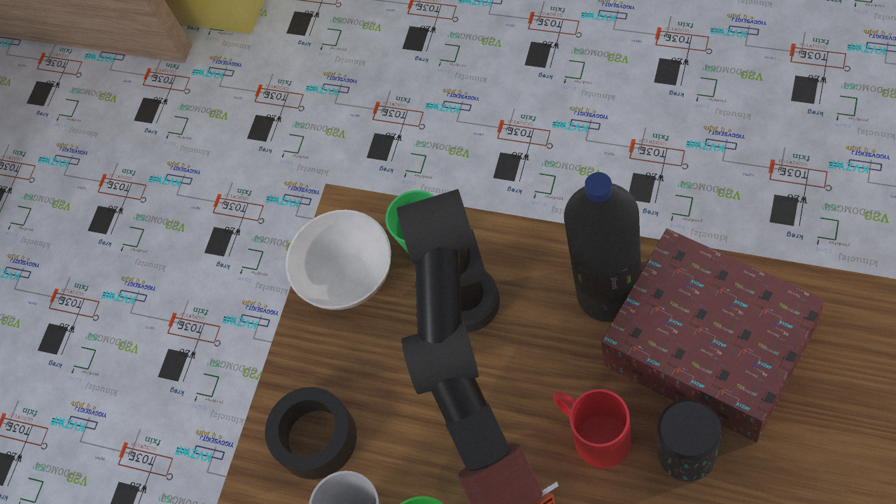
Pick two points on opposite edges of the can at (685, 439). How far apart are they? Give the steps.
True size ≈ 7.2 cm
Endpoints: (657, 439), (719, 439)
Size in the image = 719 − 657 = 62 px
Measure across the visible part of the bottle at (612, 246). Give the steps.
True size ≈ 8.5 cm
Endpoints: (569, 248), (640, 245)
Size in the image = √((640 − 569)² + (248 − 245)²) = 71 px
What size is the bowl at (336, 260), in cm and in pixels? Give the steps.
True size ≈ 14.5 cm
Endpoints: (285, 260), (390, 260)
Size in the image = 390 − 285 = 105 px
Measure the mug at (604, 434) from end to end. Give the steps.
True size ≈ 10.1 cm
Endpoints: (585, 393), (618, 463)
Size in the image = √((618 − 585)² + (463 − 393)²) = 77 px
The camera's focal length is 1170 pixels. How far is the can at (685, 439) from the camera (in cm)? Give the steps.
Depth = focal length × true size ÷ size in the image = 1170 × 7.2 ÷ 62 = 135.9 cm
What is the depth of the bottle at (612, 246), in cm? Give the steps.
Depth = focal length × true size ÷ size in the image = 1170 × 8.5 ÷ 71 = 140.1 cm
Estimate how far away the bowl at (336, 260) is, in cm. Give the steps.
Depth = focal length × true size ÷ size in the image = 1170 × 14.5 ÷ 105 = 161.6 cm
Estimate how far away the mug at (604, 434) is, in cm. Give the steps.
Depth = focal length × true size ÷ size in the image = 1170 × 10.1 ÷ 77 = 153.5 cm
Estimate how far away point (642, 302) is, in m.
1.47
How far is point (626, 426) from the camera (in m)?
1.40
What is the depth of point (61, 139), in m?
2.68
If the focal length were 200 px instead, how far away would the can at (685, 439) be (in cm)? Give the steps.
Depth = focal length × true size ÷ size in the image = 200 × 7.2 ÷ 62 = 23.2 cm
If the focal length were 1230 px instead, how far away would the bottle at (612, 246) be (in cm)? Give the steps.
Depth = focal length × true size ÷ size in the image = 1230 × 8.5 ÷ 71 = 147.3 cm
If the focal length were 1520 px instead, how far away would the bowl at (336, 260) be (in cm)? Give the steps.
Depth = focal length × true size ÷ size in the image = 1520 × 14.5 ÷ 105 = 209.9 cm
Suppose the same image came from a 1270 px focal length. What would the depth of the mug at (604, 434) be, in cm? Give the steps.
Depth = focal length × true size ÷ size in the image = 1270 × 10.1 ÷ 77 = 166.6 cm
